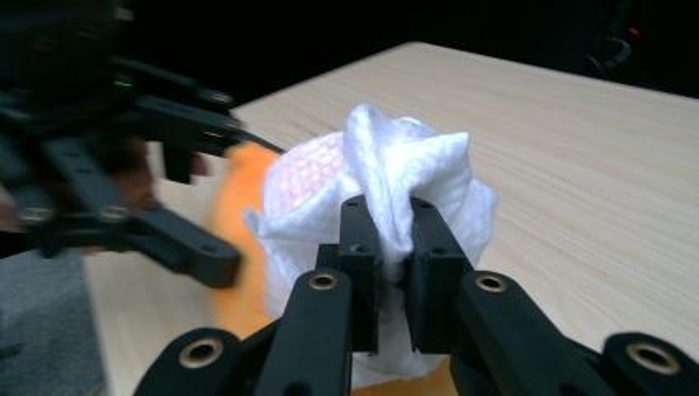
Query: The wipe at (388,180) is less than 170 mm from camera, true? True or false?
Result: True.
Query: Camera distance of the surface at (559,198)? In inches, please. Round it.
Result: Roughly 12 in.
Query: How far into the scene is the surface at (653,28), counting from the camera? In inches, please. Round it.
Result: Roughly 55 in.
